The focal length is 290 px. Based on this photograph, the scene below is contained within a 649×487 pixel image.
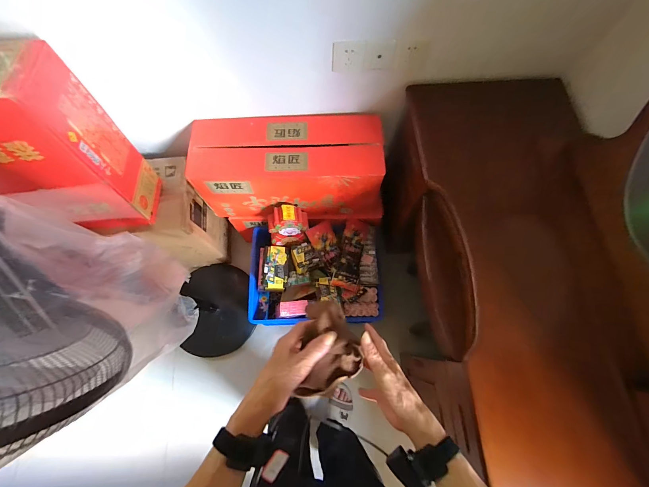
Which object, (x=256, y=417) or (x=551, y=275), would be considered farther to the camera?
(x=551, y=275)

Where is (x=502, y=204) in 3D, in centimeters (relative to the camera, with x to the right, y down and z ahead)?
(53.8, -11.8, 87.9)

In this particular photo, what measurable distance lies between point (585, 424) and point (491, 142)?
0.754 metres

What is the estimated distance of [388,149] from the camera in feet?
3.581

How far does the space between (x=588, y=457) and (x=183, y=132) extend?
4.793 feet

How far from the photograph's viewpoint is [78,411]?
1.162 ft

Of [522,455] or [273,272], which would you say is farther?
[273,272]

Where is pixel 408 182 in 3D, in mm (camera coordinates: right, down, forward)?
(339, -247, 1169)

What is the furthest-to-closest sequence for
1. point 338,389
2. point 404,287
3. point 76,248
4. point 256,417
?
point 404,287 → point 338,389 → point 76,248 → point 256,417

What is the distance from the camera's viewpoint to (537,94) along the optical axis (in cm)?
79.8

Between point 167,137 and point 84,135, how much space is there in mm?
387

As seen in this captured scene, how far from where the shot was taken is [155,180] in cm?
99.7

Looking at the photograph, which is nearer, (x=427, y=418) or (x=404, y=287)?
(x=427, y=418)

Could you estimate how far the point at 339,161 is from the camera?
932 millimetres

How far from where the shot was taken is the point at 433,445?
1.278ft

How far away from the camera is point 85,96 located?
2.355 ft

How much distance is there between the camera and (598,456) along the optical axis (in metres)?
0.627

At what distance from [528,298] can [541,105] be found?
1.721ft

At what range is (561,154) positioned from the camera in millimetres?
758

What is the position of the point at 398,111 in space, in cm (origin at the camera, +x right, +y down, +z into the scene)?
(24.3, -43.3, 95.0)

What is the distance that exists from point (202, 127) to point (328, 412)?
114.4 cm

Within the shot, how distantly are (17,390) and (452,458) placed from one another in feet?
1.658

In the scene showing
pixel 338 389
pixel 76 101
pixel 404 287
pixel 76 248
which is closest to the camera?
pixel 76 248
